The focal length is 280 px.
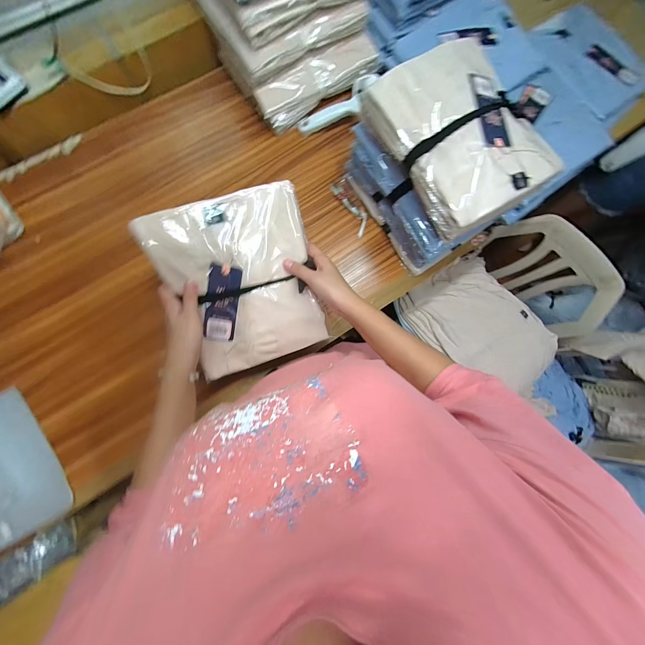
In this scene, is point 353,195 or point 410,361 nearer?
point 410,361

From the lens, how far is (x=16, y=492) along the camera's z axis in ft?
1.59

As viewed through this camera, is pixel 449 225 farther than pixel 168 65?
No

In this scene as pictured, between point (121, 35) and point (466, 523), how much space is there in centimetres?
82.1

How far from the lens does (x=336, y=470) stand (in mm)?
202

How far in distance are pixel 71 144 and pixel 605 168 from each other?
1.40 metres

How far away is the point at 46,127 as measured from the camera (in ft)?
1.74

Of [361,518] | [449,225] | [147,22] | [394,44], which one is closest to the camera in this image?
[361,518]

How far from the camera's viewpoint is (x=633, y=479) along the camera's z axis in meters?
0.94

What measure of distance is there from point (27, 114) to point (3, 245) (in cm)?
23.8

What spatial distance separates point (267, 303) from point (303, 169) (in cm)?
34.5

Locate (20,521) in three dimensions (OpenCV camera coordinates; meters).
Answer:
(-0.526, 0.347, 0.486)

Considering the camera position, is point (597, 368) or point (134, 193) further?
point (597, 368)

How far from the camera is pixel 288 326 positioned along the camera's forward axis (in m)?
0.44

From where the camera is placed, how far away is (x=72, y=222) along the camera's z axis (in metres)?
0.54

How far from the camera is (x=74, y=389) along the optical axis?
1.663 feet

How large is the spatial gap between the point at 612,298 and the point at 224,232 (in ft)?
3.27

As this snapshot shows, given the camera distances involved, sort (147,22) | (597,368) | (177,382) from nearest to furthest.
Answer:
(177,382) → (147,22) → (597,368)

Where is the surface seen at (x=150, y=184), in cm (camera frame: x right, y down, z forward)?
(-34.9, -28.0, 56.7)

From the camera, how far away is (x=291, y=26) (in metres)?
0.47

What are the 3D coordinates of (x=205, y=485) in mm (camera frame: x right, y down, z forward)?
(-90, 124, 213)

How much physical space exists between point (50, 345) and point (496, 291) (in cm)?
107.9

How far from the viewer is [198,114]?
584mm
